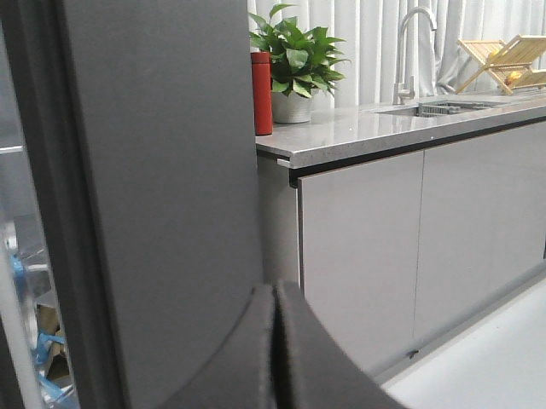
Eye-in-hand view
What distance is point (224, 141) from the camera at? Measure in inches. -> 33.2 inches
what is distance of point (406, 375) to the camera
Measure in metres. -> 1.626 metres
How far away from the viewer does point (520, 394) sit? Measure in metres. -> 1.554 metres
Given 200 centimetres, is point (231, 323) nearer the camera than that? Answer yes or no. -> yes
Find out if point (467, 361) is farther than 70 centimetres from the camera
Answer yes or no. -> yes
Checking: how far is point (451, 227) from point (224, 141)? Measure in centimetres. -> 106.7 centimetres
